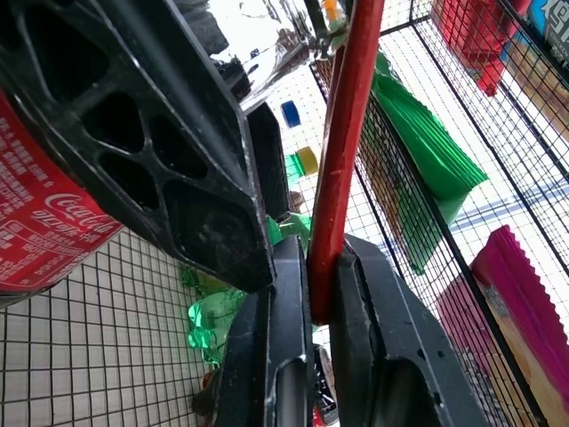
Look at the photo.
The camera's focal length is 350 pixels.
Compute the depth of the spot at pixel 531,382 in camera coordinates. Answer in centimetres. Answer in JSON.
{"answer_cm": 14.2}
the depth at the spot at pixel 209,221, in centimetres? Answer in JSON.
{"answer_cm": 6.4}
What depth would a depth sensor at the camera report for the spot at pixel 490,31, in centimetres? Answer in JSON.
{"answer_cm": 33.0}
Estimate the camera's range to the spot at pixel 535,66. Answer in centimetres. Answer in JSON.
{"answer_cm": 27.1}
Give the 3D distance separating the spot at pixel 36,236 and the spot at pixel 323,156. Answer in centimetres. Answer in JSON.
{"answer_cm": 6.4}
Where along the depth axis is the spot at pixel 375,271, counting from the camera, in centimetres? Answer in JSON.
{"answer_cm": 7.6}
